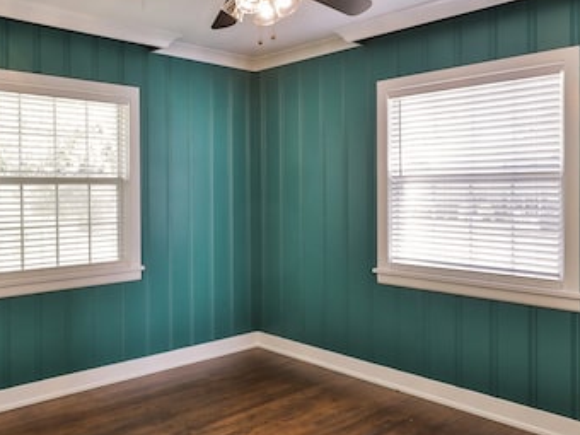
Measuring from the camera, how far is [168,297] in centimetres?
447

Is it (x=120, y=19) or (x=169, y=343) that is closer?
(x=120, y=19)

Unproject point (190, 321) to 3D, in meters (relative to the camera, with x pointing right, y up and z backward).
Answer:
(-0.85, -0.87, -4.65)

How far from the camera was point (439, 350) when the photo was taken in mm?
4087

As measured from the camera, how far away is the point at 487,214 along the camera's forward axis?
12.4ft

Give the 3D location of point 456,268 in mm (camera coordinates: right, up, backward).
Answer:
(1052, -324, -3919)

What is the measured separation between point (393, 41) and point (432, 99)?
54 cm

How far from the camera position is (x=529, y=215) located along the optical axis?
11.9 ft

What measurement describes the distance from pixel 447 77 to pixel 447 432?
2.21 meters

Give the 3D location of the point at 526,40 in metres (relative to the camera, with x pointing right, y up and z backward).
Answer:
(1.38, 1.07, -3.56)

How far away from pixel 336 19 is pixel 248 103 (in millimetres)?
1356

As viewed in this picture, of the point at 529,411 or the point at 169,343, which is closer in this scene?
the point at 529,411

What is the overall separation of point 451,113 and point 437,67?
334mm

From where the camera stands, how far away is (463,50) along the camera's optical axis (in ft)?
12.6

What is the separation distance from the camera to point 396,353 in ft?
14.1

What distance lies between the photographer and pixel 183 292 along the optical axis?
4591 mm

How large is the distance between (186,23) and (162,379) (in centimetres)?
264

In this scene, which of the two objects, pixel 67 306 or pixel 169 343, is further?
pixel 169 343

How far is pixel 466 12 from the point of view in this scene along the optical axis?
12.0 feet

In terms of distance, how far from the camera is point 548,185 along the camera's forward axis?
139 inches

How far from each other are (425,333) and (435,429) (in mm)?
697
